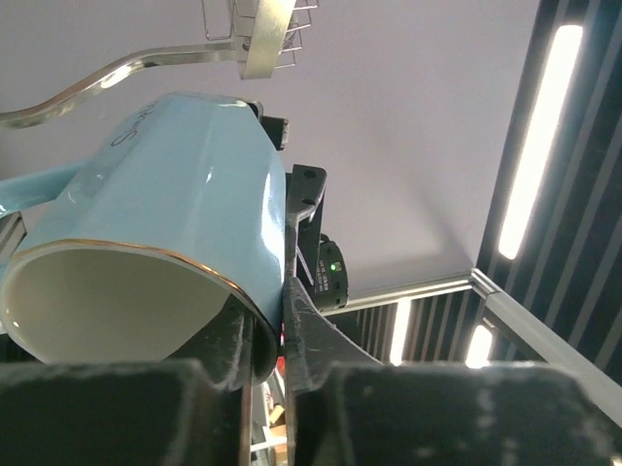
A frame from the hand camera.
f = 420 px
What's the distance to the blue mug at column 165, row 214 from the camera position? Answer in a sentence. That's 10.3 centimetres.
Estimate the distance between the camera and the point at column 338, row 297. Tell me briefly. Estimated at 33.6 centimetres.
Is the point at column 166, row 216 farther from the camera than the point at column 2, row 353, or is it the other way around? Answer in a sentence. The point at column 2, row 353 lies farther out.
